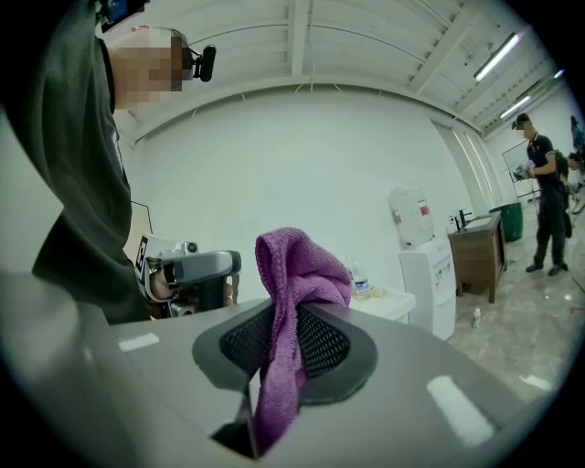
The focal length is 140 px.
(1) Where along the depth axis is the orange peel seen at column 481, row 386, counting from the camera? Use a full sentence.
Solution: I can't tell, because I don't see any orange peel.
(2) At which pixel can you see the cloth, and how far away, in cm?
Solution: column 298, row 274, 10.1 centimetres
